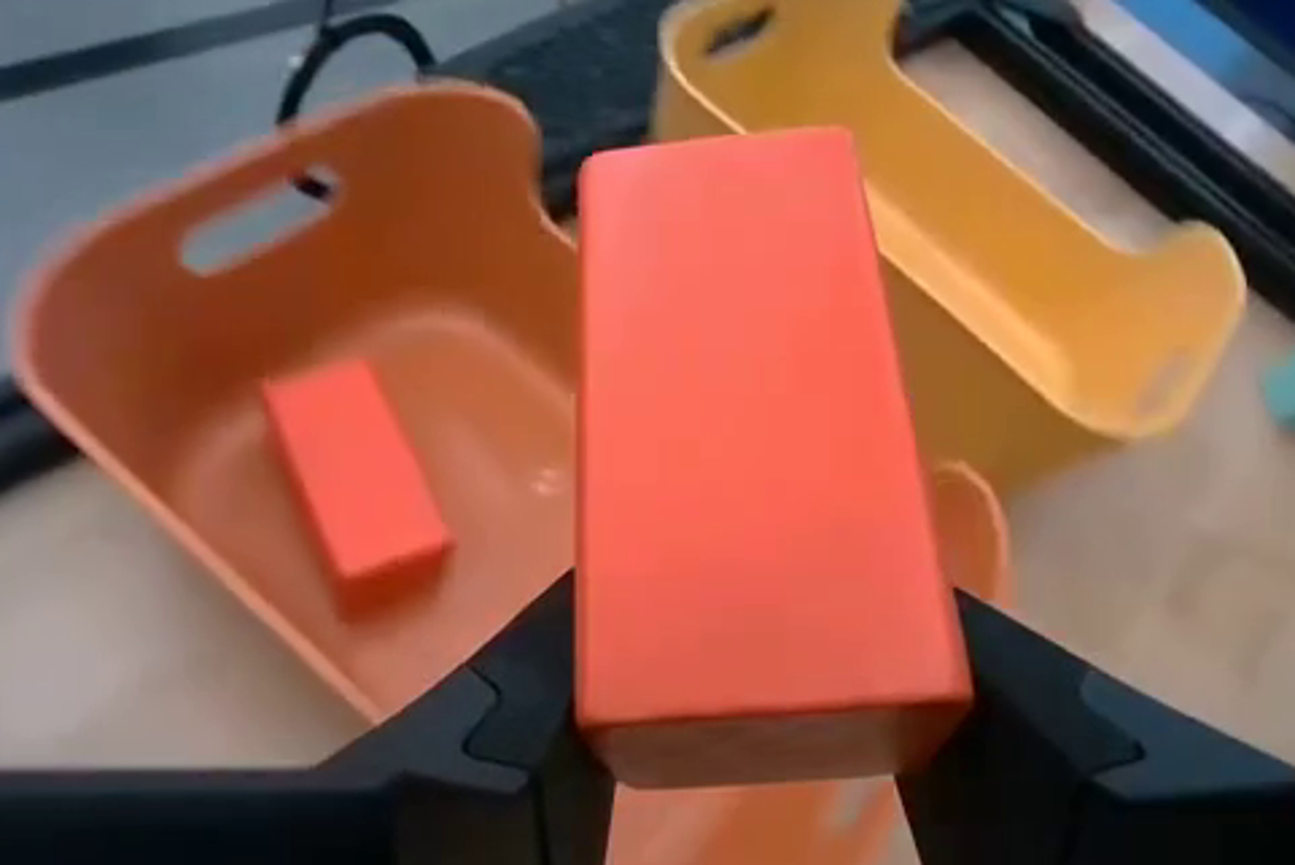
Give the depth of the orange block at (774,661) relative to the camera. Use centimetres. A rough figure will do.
Approx. 7 cm.
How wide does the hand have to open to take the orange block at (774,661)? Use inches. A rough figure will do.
Approx. 1 in.
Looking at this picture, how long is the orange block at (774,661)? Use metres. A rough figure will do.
Approx. 0.07 m.
